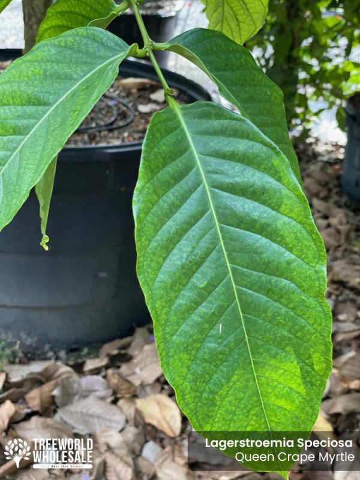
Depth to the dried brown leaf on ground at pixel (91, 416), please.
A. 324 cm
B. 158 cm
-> B
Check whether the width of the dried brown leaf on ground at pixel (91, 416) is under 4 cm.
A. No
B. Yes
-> A
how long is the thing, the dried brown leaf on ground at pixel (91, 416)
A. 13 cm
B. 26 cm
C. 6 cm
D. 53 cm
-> A
